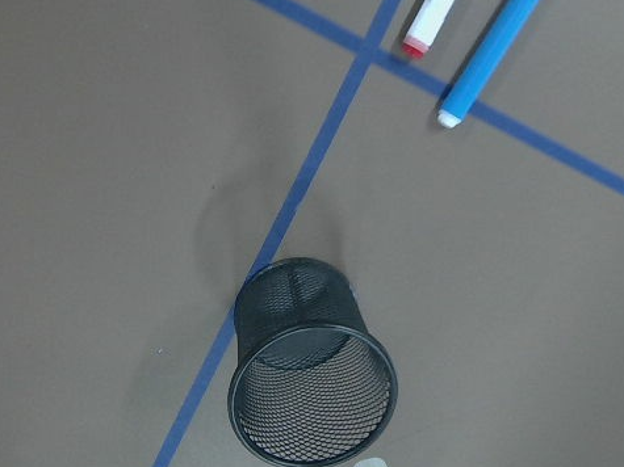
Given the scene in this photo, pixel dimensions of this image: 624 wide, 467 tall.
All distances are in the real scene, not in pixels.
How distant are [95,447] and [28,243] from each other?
0.503ft

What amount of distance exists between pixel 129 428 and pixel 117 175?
0.179 meters

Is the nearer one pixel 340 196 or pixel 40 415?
pixel 340 196

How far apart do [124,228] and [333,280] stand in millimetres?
133

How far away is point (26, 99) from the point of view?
1.143ft

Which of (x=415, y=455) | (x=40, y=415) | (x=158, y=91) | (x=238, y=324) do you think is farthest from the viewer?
(x=415, y=455)

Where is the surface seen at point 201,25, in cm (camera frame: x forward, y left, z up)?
(34.5, 6.2, 11.8)

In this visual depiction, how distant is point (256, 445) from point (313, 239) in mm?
130

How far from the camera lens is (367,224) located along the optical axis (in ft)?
1.310

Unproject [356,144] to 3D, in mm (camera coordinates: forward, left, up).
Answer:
(379, -28, 56)

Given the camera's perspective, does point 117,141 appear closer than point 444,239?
Yes

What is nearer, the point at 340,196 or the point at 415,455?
the point at 340,196

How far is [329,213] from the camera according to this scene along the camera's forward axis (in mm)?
393

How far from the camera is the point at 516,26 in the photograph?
13.97 inches

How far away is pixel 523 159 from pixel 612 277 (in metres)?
0.122

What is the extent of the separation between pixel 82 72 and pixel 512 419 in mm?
389

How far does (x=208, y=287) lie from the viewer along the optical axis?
402 mm

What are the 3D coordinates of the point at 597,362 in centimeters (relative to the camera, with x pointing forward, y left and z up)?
(46.2, -22.0, -10.0)

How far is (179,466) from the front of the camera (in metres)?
0.447

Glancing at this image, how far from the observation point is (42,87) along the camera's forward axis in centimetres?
34.7

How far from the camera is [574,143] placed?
396mm

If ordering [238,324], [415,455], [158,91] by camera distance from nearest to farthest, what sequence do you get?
[158,91], [238,324], [415,455]

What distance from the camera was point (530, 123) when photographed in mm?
388
